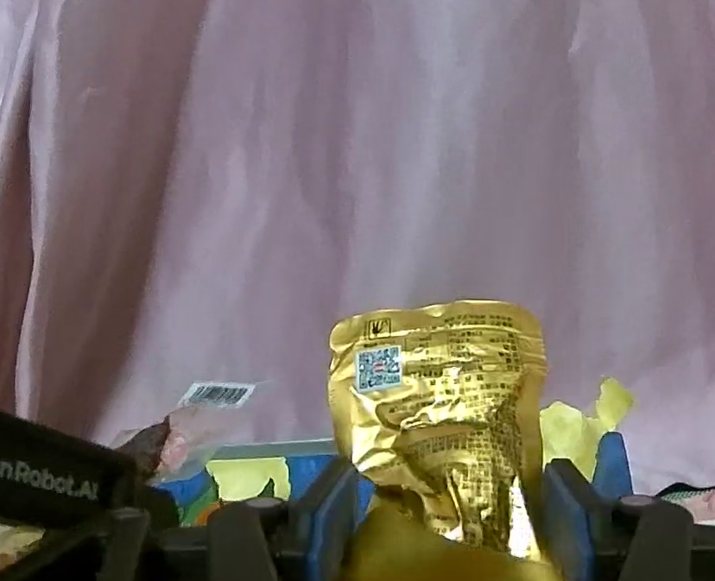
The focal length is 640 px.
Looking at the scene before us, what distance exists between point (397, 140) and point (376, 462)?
302mm

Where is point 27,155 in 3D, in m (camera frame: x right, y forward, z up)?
(-0.233, 0.399, 0.095)

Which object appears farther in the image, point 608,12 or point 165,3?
point 165,3

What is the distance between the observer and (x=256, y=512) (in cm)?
9.6

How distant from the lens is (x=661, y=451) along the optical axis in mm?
415

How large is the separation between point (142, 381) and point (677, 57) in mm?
479

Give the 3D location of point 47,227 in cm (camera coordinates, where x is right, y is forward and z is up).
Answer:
(-20.6, 38.7, 4.3)

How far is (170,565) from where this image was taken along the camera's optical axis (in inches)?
3.47

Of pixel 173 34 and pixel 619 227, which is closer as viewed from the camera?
pixel 619 227

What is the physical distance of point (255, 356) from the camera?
0.464 metres

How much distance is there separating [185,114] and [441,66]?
8.66 inches

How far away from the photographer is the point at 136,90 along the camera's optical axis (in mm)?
449

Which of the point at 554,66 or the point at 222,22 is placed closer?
the point at 554,66

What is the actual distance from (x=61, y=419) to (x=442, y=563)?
40.7 centimetres

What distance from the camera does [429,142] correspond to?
40.3 centimetres

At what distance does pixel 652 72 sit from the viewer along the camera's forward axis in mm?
404

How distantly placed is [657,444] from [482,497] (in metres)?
0.358

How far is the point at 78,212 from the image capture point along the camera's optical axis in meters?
0.411

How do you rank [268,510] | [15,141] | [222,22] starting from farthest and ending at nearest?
[222,22]
[15,141]
[268,510]

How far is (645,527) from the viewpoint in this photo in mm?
81

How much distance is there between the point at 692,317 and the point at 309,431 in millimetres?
299

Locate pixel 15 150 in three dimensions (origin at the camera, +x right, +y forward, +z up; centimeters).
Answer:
(-24.0, 39.2, 9.8)

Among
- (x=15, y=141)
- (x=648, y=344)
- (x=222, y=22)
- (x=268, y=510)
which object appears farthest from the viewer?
(x=222, y=22)
